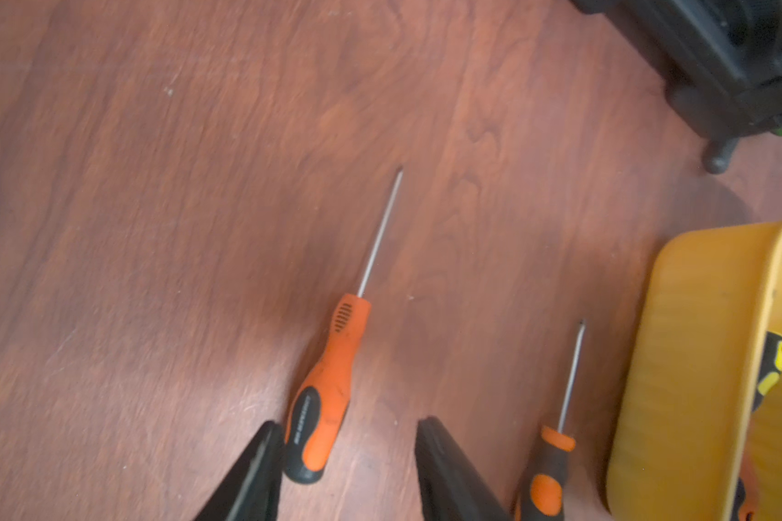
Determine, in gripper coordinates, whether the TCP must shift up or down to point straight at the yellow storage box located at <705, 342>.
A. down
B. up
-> A
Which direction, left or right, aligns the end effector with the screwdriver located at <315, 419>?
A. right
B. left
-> B
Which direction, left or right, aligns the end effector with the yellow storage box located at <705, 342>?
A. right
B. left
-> A
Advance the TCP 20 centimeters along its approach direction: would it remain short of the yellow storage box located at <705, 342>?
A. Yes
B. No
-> B
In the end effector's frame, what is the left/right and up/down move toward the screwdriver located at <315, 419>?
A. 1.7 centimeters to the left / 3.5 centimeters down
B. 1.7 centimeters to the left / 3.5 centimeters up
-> A
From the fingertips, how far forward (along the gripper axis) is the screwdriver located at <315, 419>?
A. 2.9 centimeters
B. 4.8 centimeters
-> A
